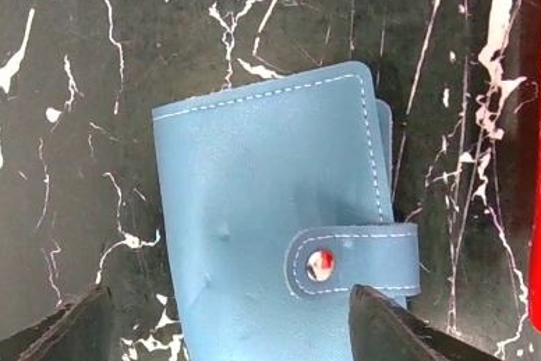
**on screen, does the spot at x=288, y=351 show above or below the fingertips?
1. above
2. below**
2.

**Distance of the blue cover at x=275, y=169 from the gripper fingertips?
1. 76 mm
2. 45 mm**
2.

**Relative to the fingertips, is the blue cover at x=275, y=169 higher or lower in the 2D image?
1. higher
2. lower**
1.

